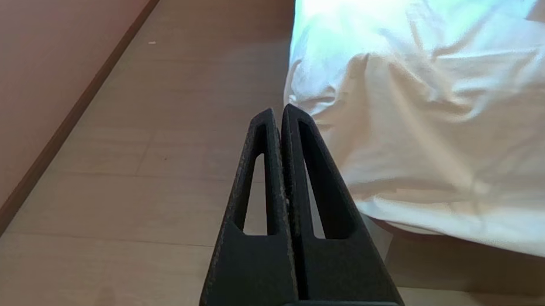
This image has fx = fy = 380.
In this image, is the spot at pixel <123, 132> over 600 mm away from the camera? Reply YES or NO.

YES

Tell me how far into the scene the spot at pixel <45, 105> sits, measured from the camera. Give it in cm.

101.1

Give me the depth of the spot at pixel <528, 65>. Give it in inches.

16.2

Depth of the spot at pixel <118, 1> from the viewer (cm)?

141.3

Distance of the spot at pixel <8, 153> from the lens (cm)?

88.2

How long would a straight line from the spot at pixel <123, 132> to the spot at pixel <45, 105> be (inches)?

8.7

